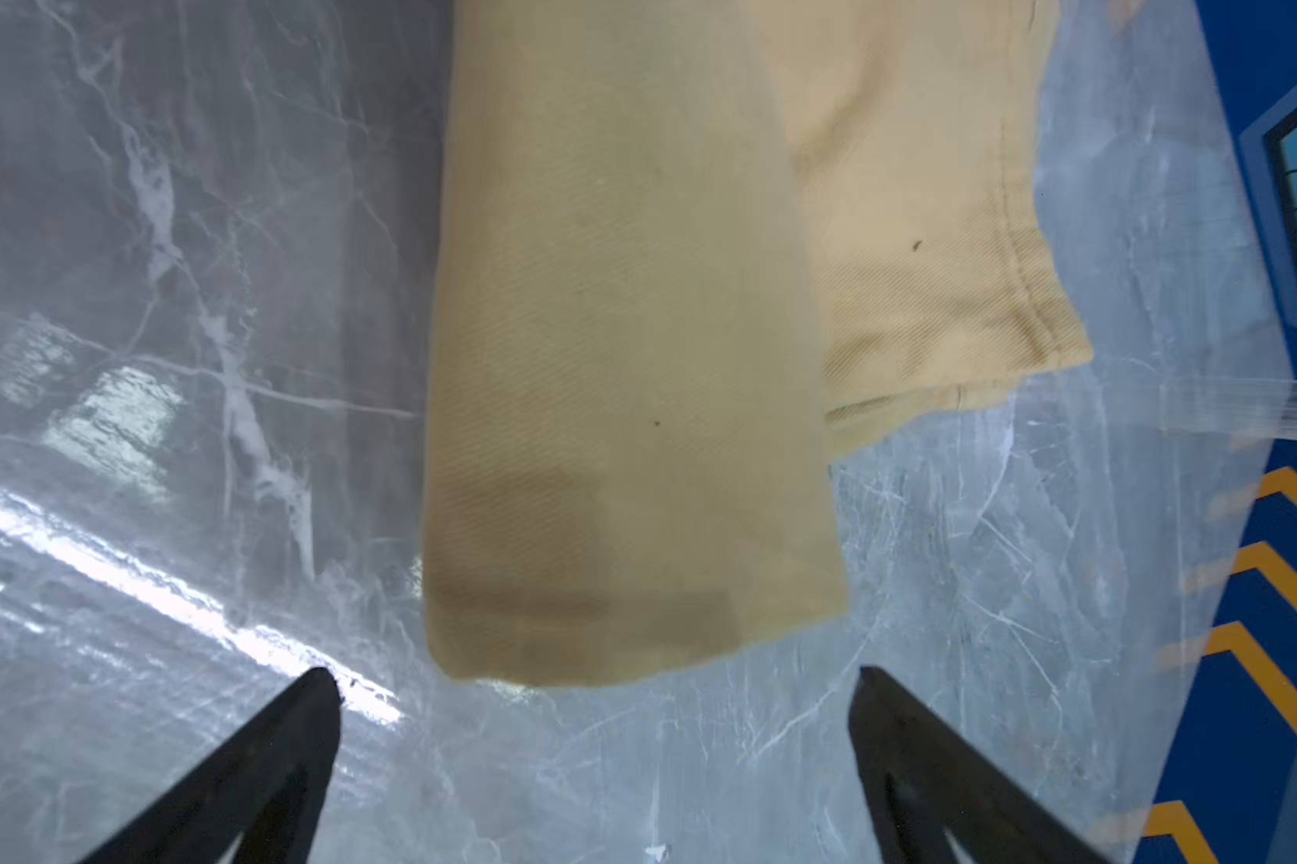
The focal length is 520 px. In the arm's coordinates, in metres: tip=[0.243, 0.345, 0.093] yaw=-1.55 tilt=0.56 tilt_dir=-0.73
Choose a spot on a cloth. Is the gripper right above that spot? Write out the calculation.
Cloth: pixel (851, 112)
Spot straight below the gripper: (503, 553)
Gap right in the picture ~ 0.129 m
Gap up in the picture ~ 0.144 m
Picture right, in the arm's axes = (cos(yaw), sin(yaw)) = (cos(-1.55), sin(-1.55)) = (0.021, -1.000)
Picture up, in the arm's axes = (-sin(yaw), cos(yaw)) = (1.000, 0.021)
Move = gap right * picture right + gap up * picture up = 0.129 * (0.021, -1.000) + 0.144 * (1.000, 0.021) = (0.147, -0.126) m
Target = tip + move = (0.243, 0.345) + (0.147, -0.126) = (0.390, 0.219) m
Length of the move = sqrt(0.147**2 + (-0.126)**2) = 0.194 m
Lined up (within 0.02 m)? 0.194 >= 0.02, so no
